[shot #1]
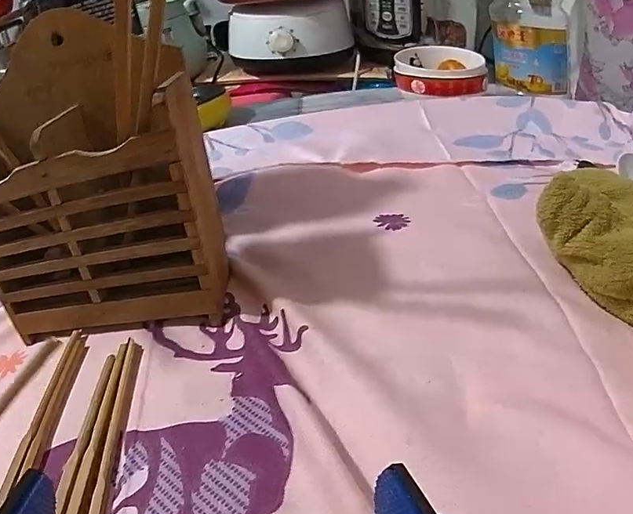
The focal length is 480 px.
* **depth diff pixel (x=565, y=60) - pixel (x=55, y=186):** 31.7 cm.
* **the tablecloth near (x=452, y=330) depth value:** 24.5 cm.
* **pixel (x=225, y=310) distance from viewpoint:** 28.5 cm.
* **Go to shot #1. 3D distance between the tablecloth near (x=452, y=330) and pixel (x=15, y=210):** 24.7 cm.
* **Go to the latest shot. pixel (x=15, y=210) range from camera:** 23.3 cm.
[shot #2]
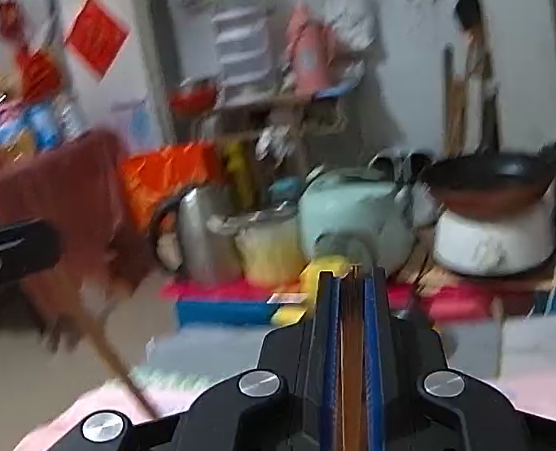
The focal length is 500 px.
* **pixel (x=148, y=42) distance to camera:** 233.3 cm.
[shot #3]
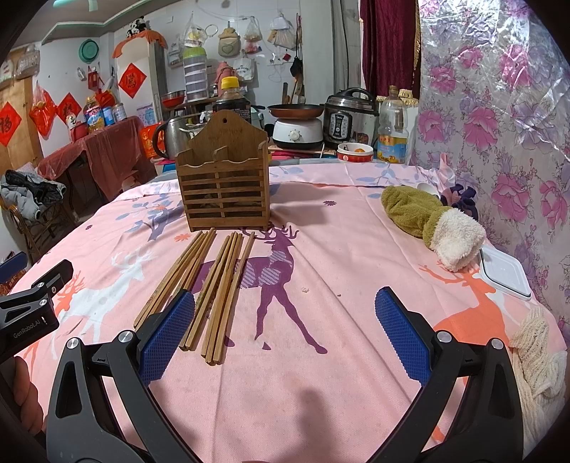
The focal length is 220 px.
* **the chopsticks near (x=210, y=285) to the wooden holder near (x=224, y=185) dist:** 15.9 cm.
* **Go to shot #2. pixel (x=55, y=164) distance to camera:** 182.0 cm.
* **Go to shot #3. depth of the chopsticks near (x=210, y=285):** 24.2 cm.
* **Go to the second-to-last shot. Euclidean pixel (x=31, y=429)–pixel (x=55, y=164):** 98.7 cm.
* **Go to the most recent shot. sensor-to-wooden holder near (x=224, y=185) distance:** 32.8 cm.
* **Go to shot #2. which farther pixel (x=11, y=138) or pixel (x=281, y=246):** Pixel (x=11, y=138).
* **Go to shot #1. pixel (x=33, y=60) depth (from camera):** 24.3 cm.
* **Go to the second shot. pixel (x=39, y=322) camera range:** 187.1 cm.
